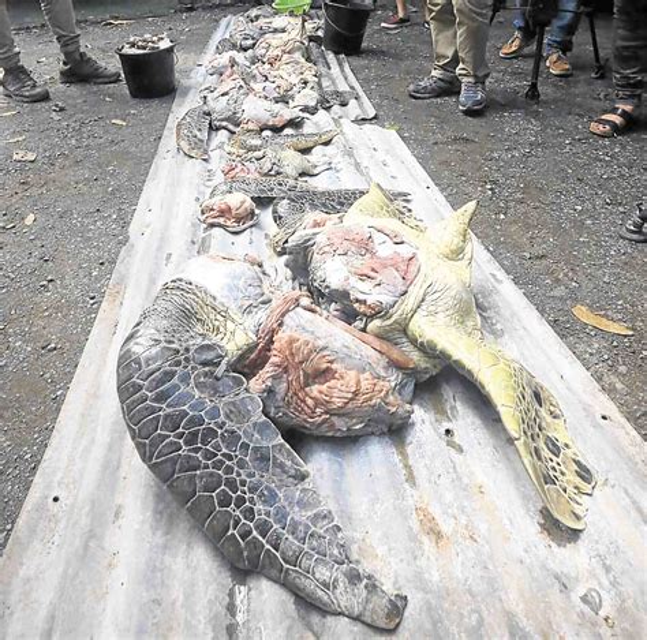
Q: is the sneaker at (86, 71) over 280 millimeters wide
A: no
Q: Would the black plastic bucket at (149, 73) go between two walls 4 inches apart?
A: no
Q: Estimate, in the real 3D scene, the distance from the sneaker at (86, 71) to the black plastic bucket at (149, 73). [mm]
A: ~594 millimeters
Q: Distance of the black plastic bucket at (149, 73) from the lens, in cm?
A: ~398.2 centimeters
